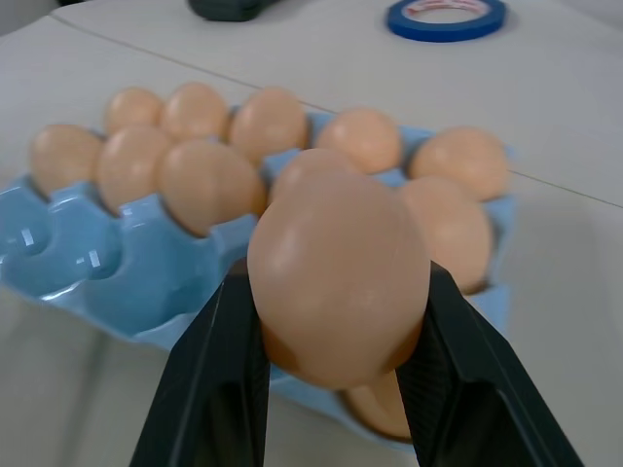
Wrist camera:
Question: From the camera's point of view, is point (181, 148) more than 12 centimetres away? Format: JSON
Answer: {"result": true}

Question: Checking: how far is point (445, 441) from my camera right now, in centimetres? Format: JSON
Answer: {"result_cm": 6.3}

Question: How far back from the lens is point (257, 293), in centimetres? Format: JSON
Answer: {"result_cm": 6.7}

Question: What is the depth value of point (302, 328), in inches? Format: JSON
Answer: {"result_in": 2.5}

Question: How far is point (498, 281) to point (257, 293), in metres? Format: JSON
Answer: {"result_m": 0.134}

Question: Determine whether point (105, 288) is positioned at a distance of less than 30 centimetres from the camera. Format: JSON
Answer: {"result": true}

